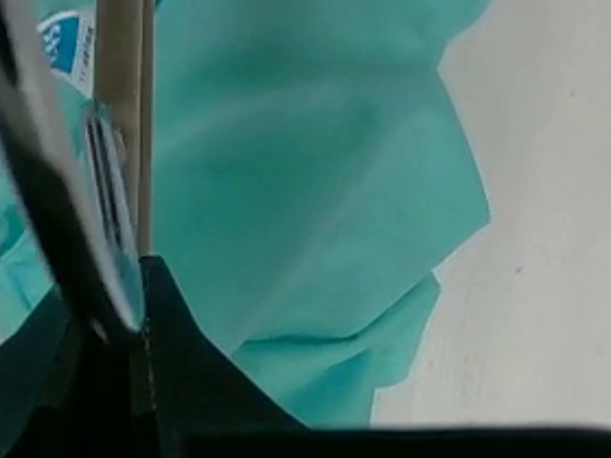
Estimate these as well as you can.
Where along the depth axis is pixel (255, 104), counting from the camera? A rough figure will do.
29 cm
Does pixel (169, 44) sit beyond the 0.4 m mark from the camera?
no
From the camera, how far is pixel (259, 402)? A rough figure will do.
9 cm
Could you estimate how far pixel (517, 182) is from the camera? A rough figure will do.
40 cm
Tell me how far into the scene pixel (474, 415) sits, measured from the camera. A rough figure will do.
41 cm
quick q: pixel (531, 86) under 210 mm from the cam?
no
